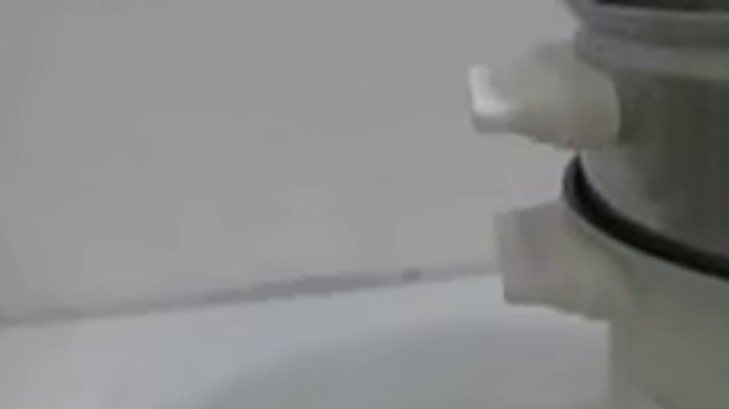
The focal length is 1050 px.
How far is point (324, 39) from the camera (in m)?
0.678
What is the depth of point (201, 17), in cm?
68.1
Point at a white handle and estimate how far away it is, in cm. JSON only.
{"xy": [543, 96], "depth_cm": 32.3}
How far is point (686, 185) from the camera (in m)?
0.287
